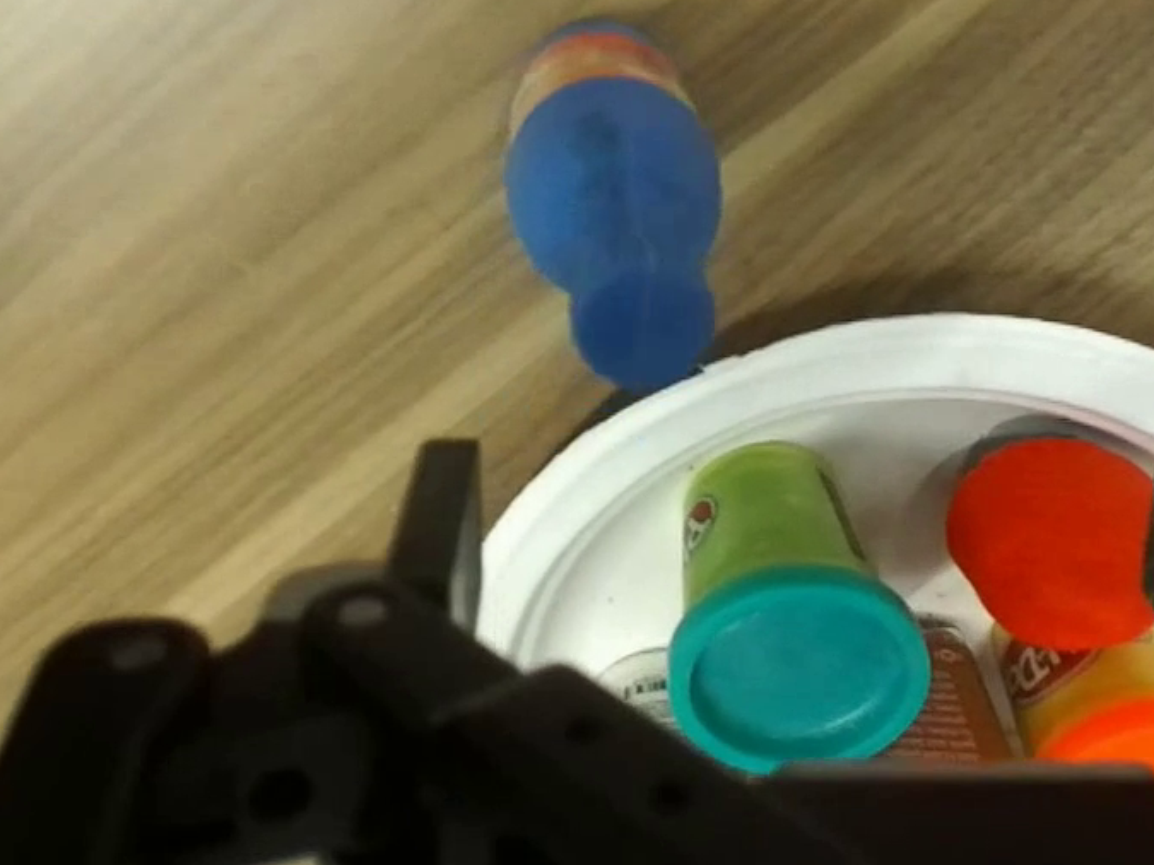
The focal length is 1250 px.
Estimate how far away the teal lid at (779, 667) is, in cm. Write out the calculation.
True span ~ 4.9 cm
Edges: (669, 684), (925, 646)
Span in the image = sqrt((925 - 669)**2 + (684 - 646)**2) = 259 px
Distance from the camera = focal length * true span / span in the image = 1250 * 4.9 / 259 = 23.6 cm
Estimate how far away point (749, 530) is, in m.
0.252
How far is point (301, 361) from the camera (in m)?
0.274
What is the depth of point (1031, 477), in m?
0.258
